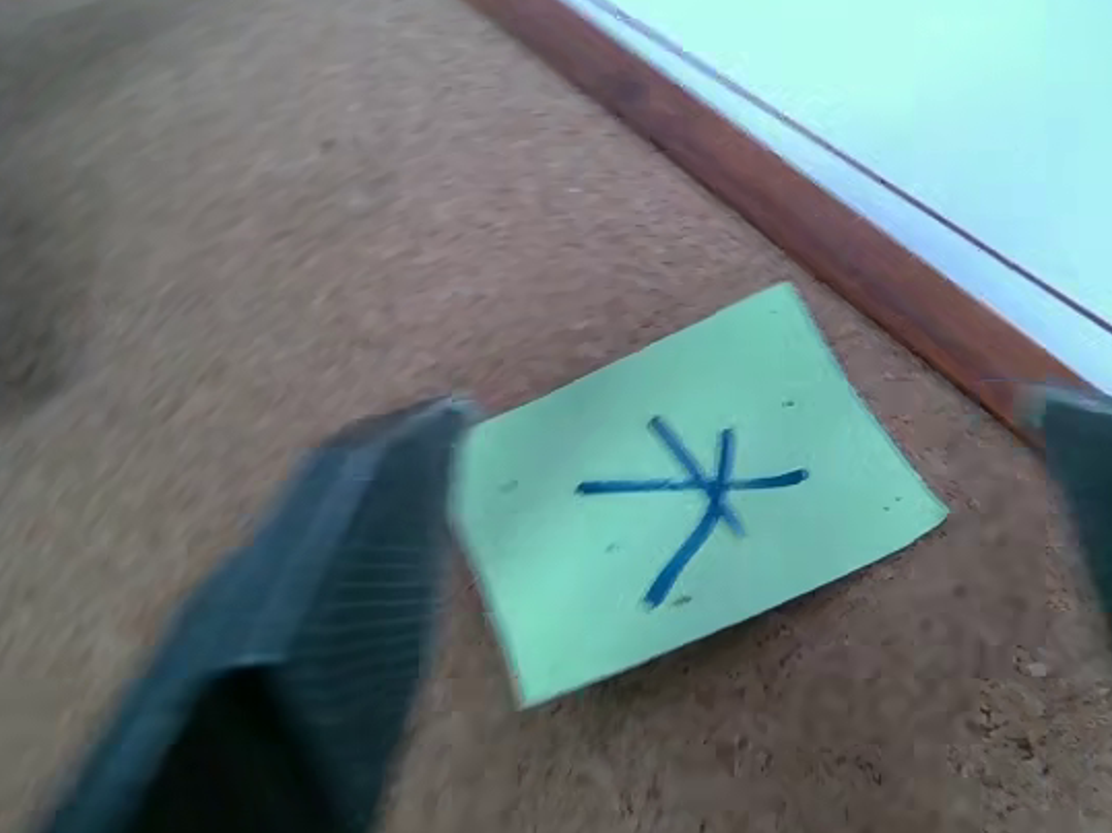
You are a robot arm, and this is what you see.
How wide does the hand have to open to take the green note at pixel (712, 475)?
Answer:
7.0 centimeters
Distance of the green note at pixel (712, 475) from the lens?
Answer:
13.4 centimeters
